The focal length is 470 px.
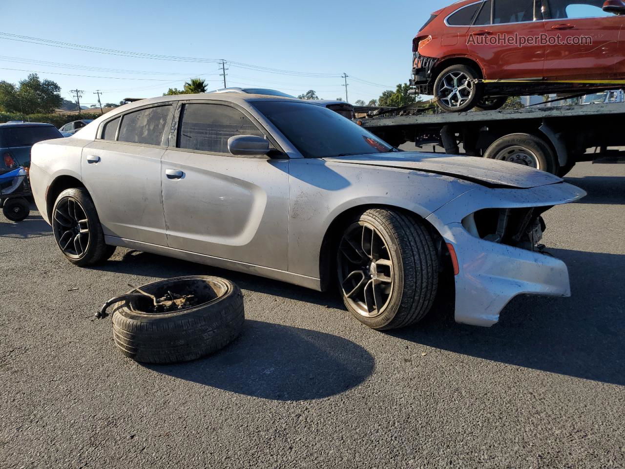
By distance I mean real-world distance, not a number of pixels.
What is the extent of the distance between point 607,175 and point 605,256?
265 inches

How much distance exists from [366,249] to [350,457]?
1381mm

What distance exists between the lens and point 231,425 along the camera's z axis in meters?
2.12

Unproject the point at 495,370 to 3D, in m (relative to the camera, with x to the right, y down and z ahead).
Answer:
(0.98, 0.73, 2.51)

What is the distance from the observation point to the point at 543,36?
283 inches

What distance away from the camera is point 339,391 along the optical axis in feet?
7.70

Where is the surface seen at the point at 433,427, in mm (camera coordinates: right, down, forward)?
(530, 841, 2053)

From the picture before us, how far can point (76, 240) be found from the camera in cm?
455

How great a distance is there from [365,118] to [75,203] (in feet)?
19.2

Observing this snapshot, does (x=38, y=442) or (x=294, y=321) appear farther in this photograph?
(x=294, y=321)

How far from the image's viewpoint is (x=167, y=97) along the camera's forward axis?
166 inches

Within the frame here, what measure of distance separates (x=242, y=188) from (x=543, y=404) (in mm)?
2274

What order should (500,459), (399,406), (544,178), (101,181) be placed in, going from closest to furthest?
1. (500,459)
2. (399,406)
3. (544,178)
4. (101,181)

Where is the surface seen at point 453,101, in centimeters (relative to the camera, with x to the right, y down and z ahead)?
(249, -235, 830)

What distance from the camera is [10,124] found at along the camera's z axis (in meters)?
9.21

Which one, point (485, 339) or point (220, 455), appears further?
point (485, 339)

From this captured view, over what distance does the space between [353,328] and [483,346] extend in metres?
0.80

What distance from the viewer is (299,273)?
10.7 feet

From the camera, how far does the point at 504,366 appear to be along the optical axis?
2.55 m

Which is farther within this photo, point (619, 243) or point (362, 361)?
point (619, 243)

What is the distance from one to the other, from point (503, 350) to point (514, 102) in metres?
12.0

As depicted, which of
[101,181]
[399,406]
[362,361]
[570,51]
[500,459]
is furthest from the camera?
[570,51]

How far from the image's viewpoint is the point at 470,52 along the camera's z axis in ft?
25.5
